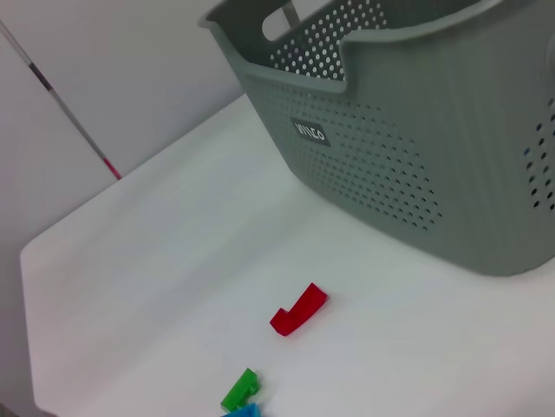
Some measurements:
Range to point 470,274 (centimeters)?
38.7 cm
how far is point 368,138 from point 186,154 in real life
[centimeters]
49.1 cm
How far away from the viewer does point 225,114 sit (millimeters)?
862 mm
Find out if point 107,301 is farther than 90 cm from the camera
no
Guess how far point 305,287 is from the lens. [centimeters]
45.6 cm
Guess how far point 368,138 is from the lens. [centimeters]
36.5 cm
